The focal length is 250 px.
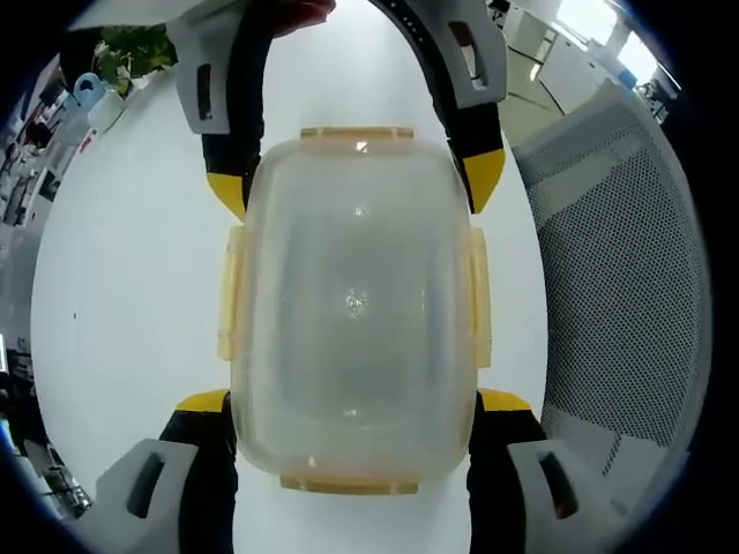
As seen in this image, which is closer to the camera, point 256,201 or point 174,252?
point 256,201

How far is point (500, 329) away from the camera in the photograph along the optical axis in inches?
6.48

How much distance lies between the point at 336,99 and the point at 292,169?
0.15 meters

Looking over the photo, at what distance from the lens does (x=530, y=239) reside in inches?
7.08

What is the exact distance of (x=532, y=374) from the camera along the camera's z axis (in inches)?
6.13

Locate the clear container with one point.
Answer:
[353,307]

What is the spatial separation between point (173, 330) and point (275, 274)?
0.442ft

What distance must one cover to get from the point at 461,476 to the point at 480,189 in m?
0.21

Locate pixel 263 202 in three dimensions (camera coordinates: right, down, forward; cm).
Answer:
(-5.8, -4.5, 12.9)

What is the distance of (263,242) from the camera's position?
0.13m

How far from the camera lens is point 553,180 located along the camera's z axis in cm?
17.9

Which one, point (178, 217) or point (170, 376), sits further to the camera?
point (178, 217)

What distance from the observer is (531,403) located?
150 millimetres

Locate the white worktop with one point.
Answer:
[127, 289]

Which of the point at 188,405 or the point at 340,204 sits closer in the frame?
the point at 188,405

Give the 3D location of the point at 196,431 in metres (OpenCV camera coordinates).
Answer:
(-0.060, 0.055, 0.060)

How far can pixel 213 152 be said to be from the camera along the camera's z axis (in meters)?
0.10

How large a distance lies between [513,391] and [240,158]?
24.3 cm

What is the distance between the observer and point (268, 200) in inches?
5.16
